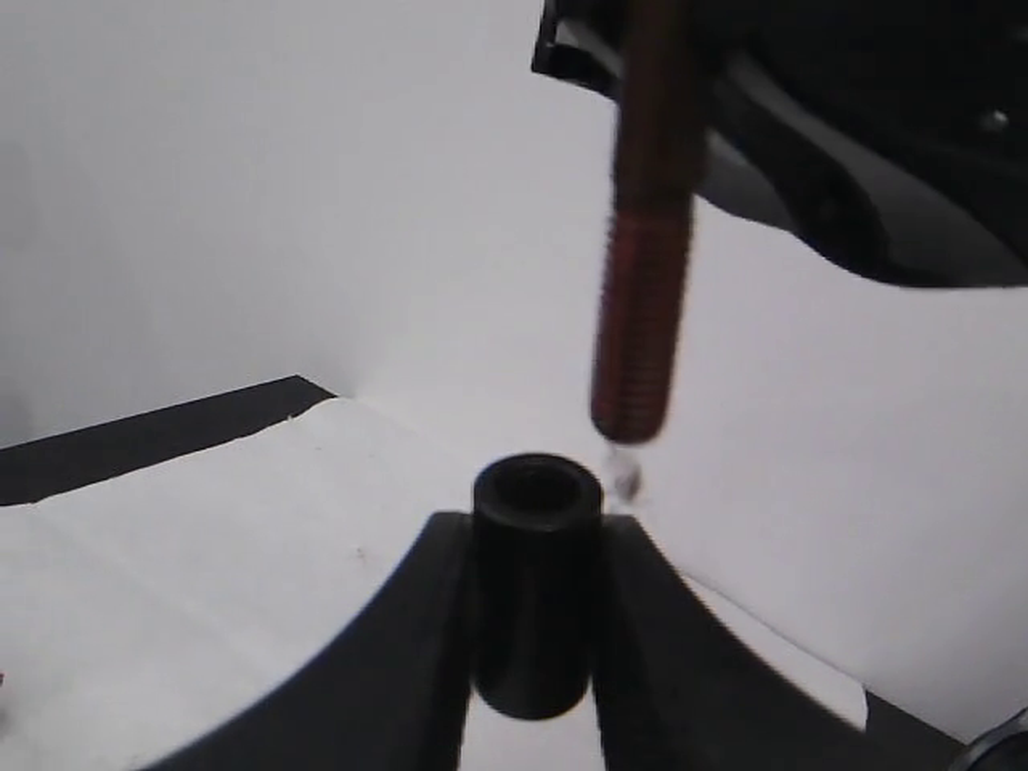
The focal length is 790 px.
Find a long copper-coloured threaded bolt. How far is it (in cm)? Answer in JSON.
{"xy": [643, 241], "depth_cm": 8.3}
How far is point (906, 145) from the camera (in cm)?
9.5
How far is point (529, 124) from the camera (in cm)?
70.7
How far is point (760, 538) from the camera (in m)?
0.717
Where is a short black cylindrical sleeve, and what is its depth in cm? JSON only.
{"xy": [538, 579], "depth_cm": 10.2}
